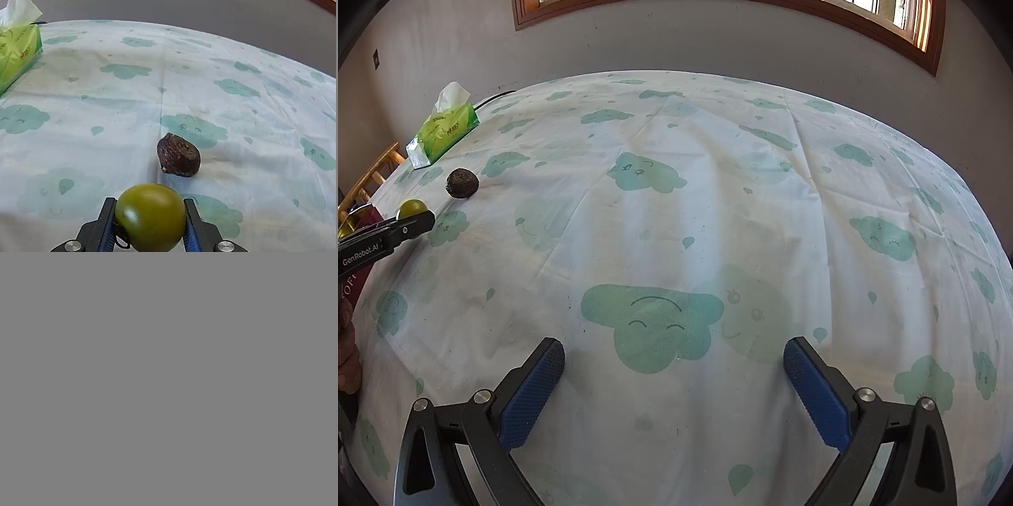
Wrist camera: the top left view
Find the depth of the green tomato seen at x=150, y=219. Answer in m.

0.096

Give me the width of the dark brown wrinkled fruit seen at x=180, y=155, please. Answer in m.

0.034

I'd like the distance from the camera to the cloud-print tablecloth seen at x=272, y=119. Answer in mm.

245

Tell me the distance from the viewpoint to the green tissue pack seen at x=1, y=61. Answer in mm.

200

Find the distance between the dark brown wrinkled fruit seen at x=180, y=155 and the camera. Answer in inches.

6.0

